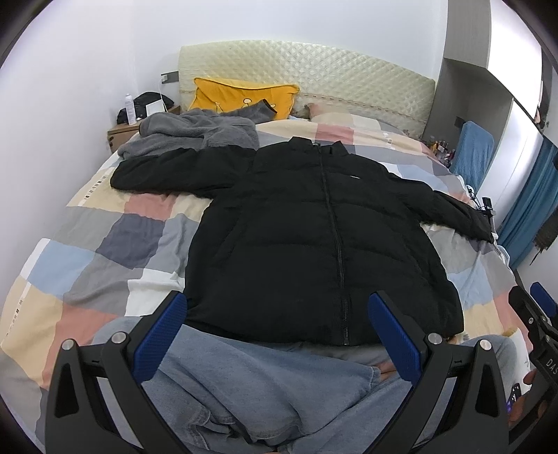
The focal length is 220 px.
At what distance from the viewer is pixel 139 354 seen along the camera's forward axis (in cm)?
5.9

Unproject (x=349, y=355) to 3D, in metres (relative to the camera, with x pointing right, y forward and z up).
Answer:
(0.118, 0.287, -0.200)

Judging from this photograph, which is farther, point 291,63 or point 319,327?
point 291,63

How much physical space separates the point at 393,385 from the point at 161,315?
1.101ft

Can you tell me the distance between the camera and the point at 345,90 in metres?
1.088

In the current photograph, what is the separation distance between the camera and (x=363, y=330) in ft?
0.855

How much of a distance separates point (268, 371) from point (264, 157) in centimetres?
57.8

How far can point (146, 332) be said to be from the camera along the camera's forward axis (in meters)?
0.070

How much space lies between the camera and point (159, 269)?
1.259 ft

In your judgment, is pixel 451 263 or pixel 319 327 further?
pixel 451 263

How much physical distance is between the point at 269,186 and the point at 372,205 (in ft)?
0.902

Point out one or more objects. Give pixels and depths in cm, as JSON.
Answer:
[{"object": "cream quilted headboard", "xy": [314, 73], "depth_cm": 104.8}, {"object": "yellow pillow", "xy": [241, 96], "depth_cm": 106.1}, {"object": "grey fleece garment", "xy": [188, 134], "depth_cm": 73.5}, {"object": "black puffer jacket", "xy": [314, 238], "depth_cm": 38.6}, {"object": "patchwork quilt", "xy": [105, 238], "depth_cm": 42.6}]

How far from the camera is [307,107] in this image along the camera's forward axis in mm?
1184

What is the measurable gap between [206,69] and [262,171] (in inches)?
40.84

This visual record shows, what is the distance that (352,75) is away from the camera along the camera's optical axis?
3.342 feet

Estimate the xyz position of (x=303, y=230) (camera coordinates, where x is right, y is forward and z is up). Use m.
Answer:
(0.051, 0.403, 0.000)

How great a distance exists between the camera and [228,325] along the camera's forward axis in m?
0.275

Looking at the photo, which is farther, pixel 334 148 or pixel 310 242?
pixel 334 148
